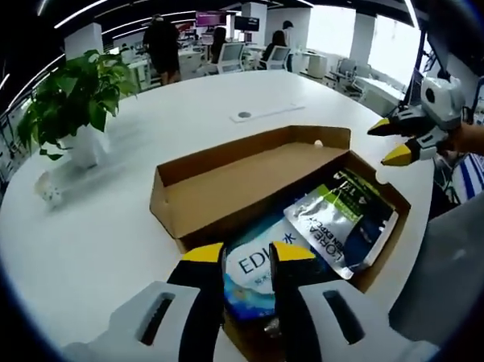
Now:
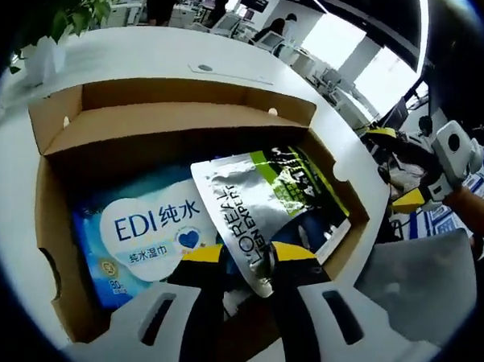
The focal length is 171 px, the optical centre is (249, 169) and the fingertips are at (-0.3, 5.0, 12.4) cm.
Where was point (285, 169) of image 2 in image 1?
[342, 190]
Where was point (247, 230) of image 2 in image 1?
[329, 240]
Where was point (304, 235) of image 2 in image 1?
[365, 233]
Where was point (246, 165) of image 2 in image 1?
[317, 198]
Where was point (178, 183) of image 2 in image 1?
[275, 224]
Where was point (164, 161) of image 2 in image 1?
[263, 213]
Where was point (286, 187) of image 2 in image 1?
[346, 204]
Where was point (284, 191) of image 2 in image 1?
[345, 207]
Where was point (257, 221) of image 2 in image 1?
[334, 233]
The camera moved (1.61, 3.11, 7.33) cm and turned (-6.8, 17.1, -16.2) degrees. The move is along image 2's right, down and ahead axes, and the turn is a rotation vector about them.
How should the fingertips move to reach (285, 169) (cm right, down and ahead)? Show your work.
Match in image 1: (342, 190)
Lens distortion: too large to triangulate
Estimated depth ≈ 18.4 cm
Right of the camera = (x - centre x) × depth / focal length = (285 - 249) × 18.4 / 171 = 3.9 cm
Down from the camera = (y - centre y) × depth / focal length = (169 - 169) × 18.4 / 171 = 0.0 cm
Offset = (right, down, depth) - fingertips = (3.9, 0.0, 18.4) - (-0.3, 5.0, 12.4) = (4.2, -5.0, 6.0) cm
Between the fingers? no
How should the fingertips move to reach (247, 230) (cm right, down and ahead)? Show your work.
Match in image 1: (329, 240)
Lens distortion: too large to triangulate
Estimated depth ≈ 12.4 cm
Right of the camera ≈ -0.1 cm
Down from the camera ≈ 4.6 cm
Offset = (right, down, depth) - fingertips = (-0.1, 4.6, 12.4) - (-0.3, 5.0, 12.4) = (0.2, -0.4, 0.0) cm
Between the fingers? yes
